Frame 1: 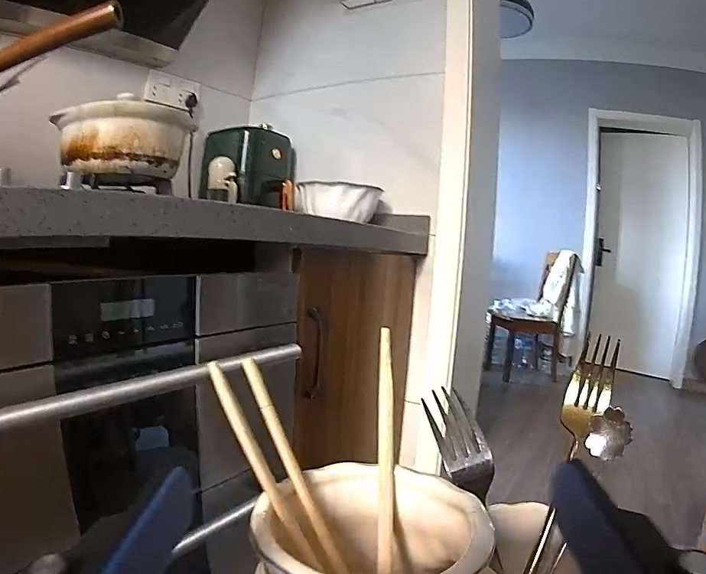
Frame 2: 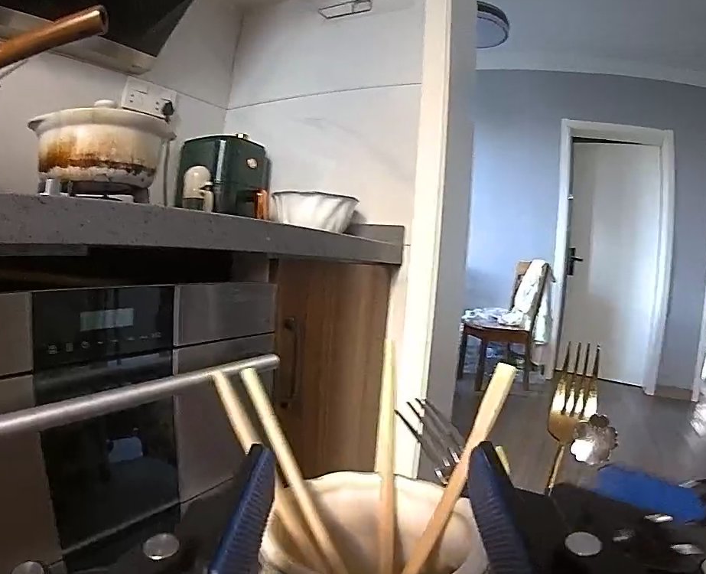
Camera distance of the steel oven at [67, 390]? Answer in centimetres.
39.9
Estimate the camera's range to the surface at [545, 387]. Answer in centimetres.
309.6
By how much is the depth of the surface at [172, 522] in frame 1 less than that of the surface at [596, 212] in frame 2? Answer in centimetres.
329.7
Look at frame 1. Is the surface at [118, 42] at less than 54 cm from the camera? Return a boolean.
False
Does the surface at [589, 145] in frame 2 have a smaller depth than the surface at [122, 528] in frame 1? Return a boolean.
False
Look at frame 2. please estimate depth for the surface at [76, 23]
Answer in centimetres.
35.5
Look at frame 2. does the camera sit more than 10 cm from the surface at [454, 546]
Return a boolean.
True
